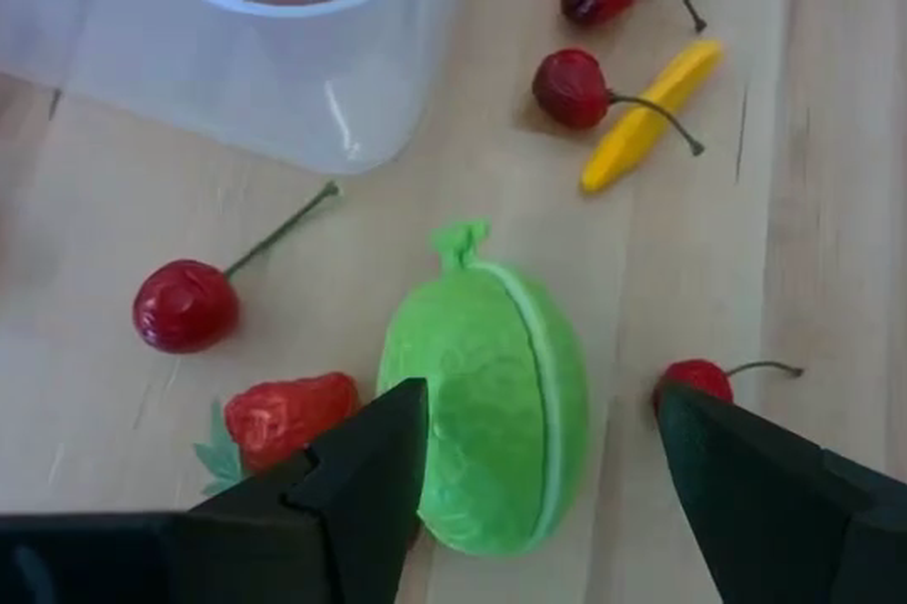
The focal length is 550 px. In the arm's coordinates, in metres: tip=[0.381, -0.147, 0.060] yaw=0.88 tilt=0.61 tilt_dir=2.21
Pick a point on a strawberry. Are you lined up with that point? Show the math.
Strawberry: at (283, 418)
Spot straight below the gripper: (540, 405)
Error right in the picture ≈ -0.056 m
Error up in the picture ≈ -0.002 m
Picture right, in the arm's axes = (cos(yaw), sin(yaw)) = (cos(0.88), sin(0.88)) = (0.637, 0.771)
Picture up, in the arm's axes = (-sin(yaw), cos(yaw)) = (-0.771, 0.637)
Move = error right * picture right + error up * picture up = -0.056 * (0.637, 0.771) + (-0.002) * (-0.771, 0.637) = (-0.034, -0.044) m
Target = tip + move = (0.381, -0.147) + (-0.034, -0.044) = (0.347, -0.191) m
Distance to move = sqrt((-0.034)^2 + (-0.044)^2) = 0.056 m
Lined up (within 0.02 m)? 0.056 >= 0.02, so no
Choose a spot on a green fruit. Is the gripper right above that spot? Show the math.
Green fruit: at (491, 411)
Spot straight below the gripper: (540, 405)
Error right in the picture ≈ -0.010 m
Error up in the picture ≈ -0.002 m
Picture right, in the arm's axes = (cos(yaw), sin(yaw)) = (cos(0.88), sin(0.88)) = (0.637, 0.771)
Picture up, in the arm's axes = (-sin(yaw), cos(yaw)) = (-0.771, 0.637)
Move = error right * picture right + error up * picture up = -0.010 * (0.637, 0.771) + (-0.002) * (-0.771, 0.637) = (-0.005, -0.009) m
Target = tip + move = (0.381, -0.147) + (-0.005, -0.009) = (0.376, -0.156) m
Distance to move = sqrt((-0.005)^2 + (-0.009)^2) = 0.010 m
Lined up (within 0.02 m)? 0.010 < 0.02, so yes
